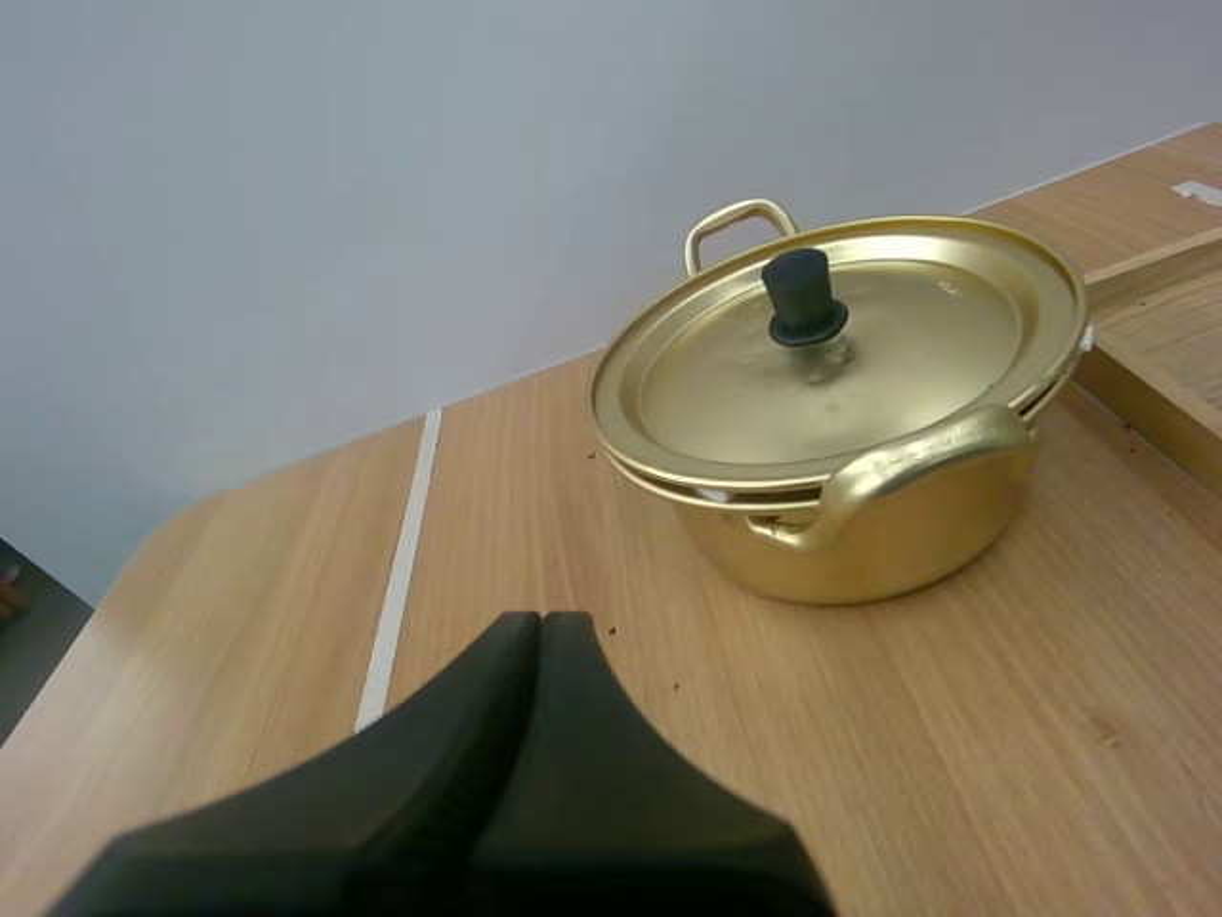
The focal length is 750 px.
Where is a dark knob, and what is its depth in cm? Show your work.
Pixel: (812, 316)
Opposite edges: (794, 250), (812, 342)
Span in the image = sqrt((812 - 794)^2 + (342 - 250)^2) = 94 px
True span ≈ 3.2 cm
Depth = focal length * true span / span in the image = 750 * 3.2 / 94 = 25.5 cm
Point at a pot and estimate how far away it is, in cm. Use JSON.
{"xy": [833, 392], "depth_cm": 23.4}
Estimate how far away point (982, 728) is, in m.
0.209
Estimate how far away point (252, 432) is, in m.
0.499
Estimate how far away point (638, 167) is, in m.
0.420
